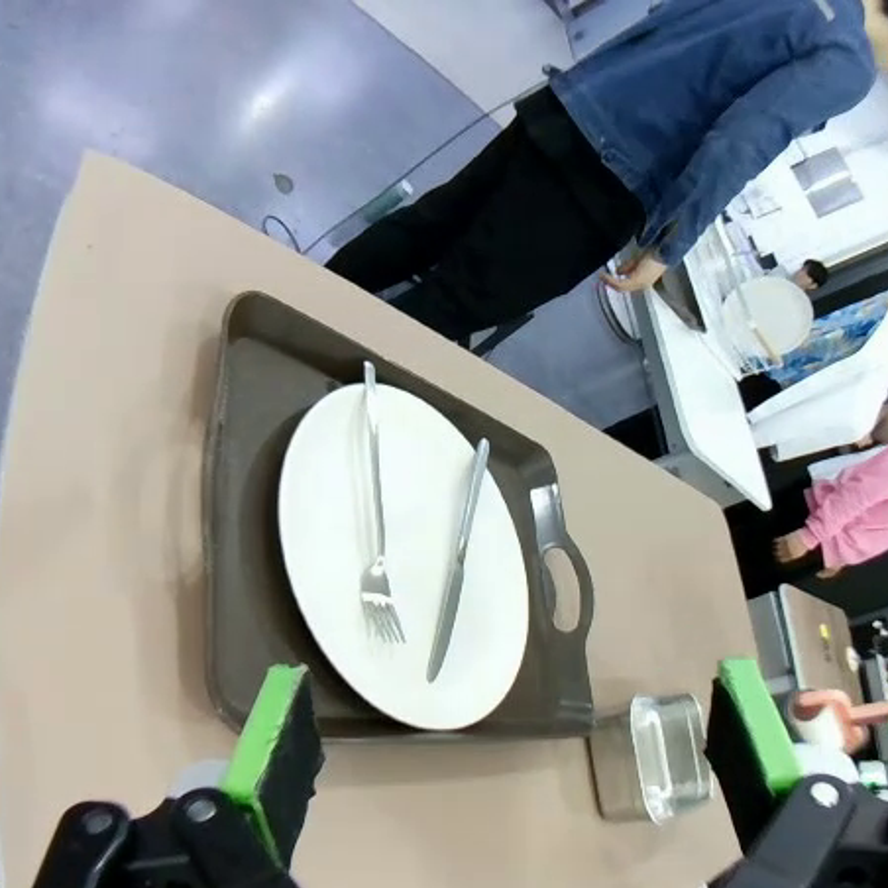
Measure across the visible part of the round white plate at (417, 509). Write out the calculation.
Physical size ≈ 25.0 cm
Edge pixels: (328, 394), (477, 721)
Size in the image = sqrt((477 - 328)^2 + (721 - 394)^2) = 359 px
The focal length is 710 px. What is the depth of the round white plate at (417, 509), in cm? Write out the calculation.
Distance = focal length * physical size / size in the image = 710 * 25.0 / 359 = 49.4 cm
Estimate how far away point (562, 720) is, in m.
0.60
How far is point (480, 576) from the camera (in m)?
0.56
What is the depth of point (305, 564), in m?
0.41
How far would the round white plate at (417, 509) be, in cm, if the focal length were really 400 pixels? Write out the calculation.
Distance = focal length * physical size / size in the image = 400 * 25.0 / 359 = 27.9 cm
